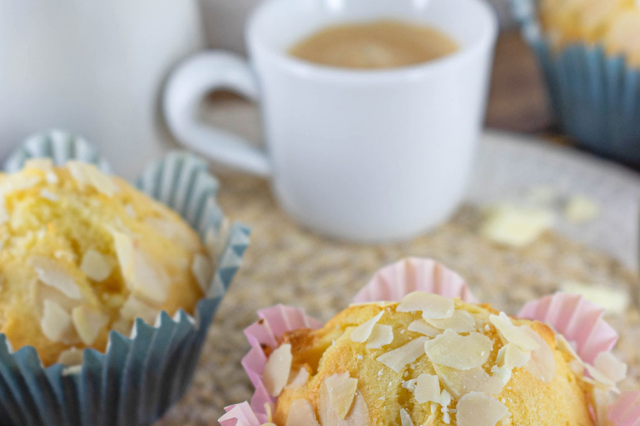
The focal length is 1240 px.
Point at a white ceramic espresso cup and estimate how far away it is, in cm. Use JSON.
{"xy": [351, 113], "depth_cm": 31.8}
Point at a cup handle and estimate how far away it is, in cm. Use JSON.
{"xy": [192, 95], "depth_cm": 33.7}
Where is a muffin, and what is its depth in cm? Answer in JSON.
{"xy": [432, 412], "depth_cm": 23.7}
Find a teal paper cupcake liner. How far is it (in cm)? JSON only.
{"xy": [624, 97], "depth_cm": 36.1}
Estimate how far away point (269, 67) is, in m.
0.32
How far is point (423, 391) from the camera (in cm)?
23.7
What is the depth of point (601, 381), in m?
0.26
